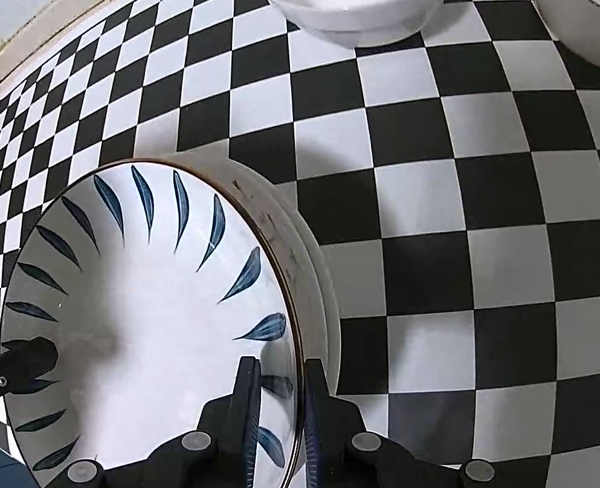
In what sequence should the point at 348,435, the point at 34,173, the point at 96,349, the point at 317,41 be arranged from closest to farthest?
the point at 348,435
the point at 96,349
the point at 317,41
the point at 34,173

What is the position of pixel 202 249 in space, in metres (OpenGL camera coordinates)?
(-0.041, -0.002, -0.153)

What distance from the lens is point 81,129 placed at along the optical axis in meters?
0.287

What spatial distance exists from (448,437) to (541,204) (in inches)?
4.76

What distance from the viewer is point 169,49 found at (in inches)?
10.36

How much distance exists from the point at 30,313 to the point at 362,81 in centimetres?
22.7

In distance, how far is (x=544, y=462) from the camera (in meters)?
0.129

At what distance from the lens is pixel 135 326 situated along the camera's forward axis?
16.5 centimetres

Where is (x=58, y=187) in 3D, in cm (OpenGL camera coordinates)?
(-21.7, 5.5, -28.3)

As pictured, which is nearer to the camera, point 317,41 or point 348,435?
point 348,435

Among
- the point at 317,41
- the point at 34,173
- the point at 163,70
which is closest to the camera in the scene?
the point at 317,41

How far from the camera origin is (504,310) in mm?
153

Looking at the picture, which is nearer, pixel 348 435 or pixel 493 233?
pixel 348 435

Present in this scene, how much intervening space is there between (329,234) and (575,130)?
0.151m

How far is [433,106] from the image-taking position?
183mm

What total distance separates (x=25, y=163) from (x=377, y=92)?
1.192ft

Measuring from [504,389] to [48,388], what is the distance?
23.4 centimetres

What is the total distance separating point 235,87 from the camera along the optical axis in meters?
0.229

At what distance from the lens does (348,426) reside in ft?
0.266

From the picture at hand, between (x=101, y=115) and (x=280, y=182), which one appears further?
(x=101, y=115)

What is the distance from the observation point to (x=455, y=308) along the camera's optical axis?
0.529 feet

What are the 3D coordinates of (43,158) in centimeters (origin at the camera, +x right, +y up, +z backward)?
(-25.7, 9.2, -30.5)

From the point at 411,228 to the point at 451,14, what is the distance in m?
0.145
